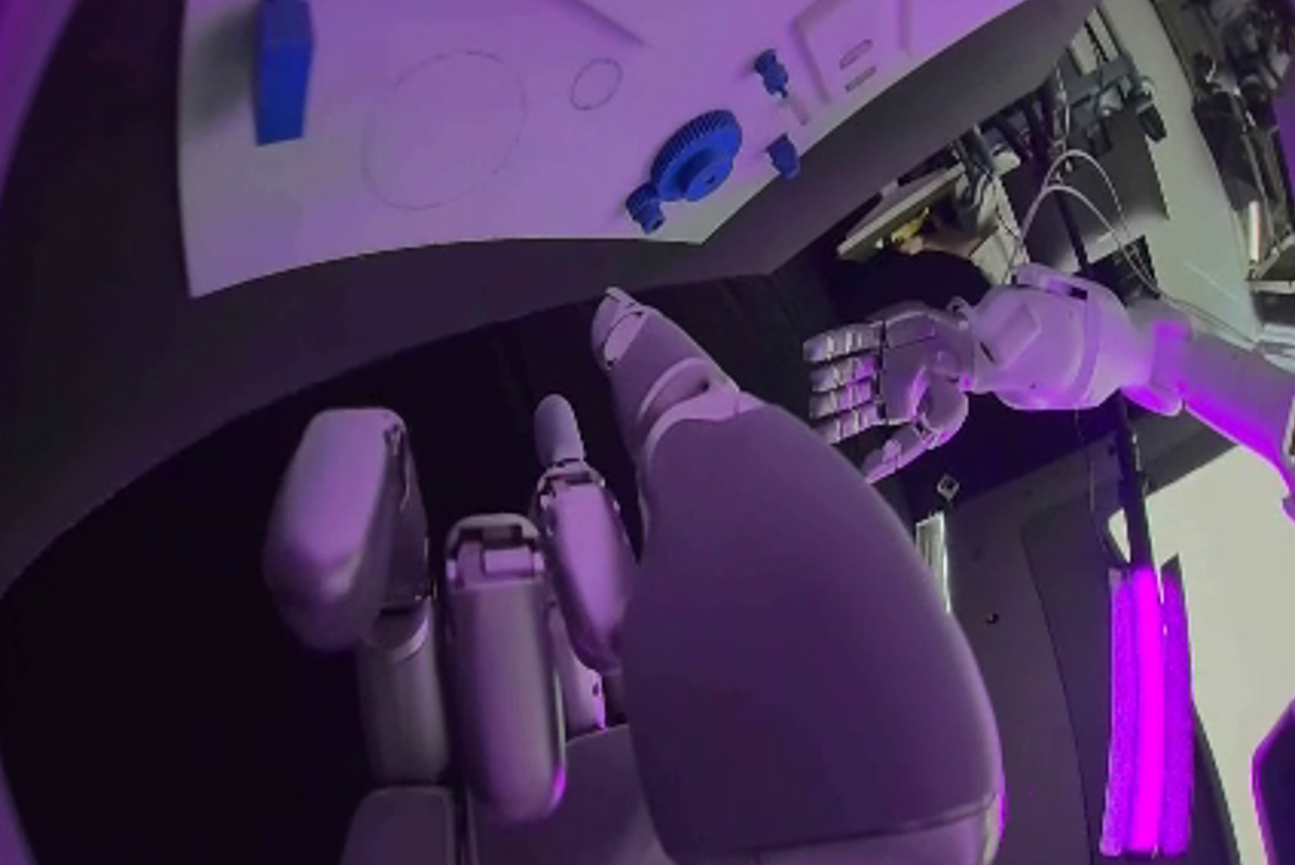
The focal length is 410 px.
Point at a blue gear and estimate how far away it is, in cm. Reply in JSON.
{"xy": [688, 160], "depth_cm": 21.1}
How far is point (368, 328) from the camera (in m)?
0.177
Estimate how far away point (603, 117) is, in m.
0.157
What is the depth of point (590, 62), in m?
0.124
